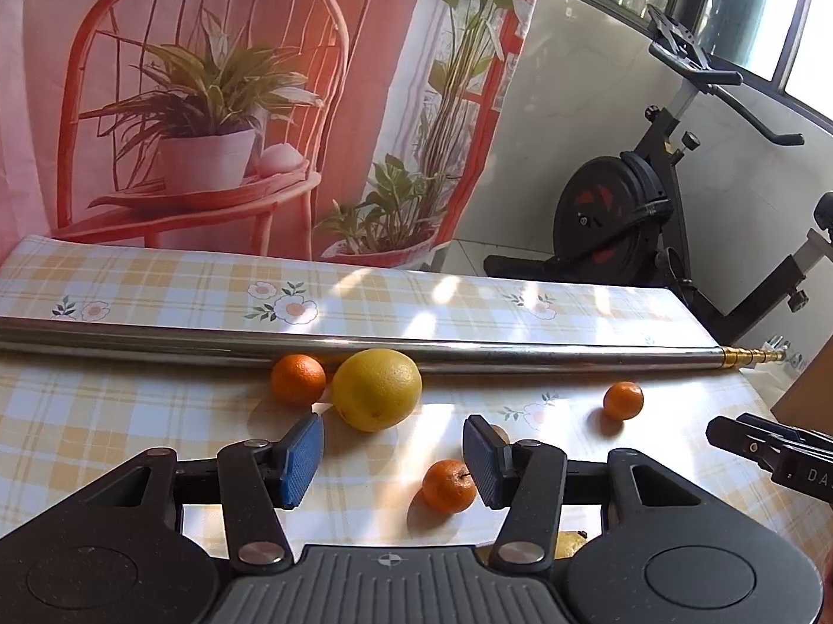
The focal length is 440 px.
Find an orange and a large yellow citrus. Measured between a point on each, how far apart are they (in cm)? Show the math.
Orange: pixel (299, 381), depth ~ 28.3 cm
Large yellow citrus: pixel (377, 387), depth ~ 27.4 cm
Offset across the image ~ 5.1 cm
Depth offset = 28.3 - 27.4 = 0.9 cm
Total distance = sqrt(offset across the image**2 + depth offset**2) = sqrt(5.1**2 + 0.9**2) = 5.2 cm
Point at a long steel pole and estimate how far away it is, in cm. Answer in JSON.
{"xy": [161, 344], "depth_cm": 28.3}
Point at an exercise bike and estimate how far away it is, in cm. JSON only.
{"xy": [620, 216], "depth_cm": 115.2}
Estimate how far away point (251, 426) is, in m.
0.280
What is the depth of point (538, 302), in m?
0.489
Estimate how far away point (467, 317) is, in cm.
43.3
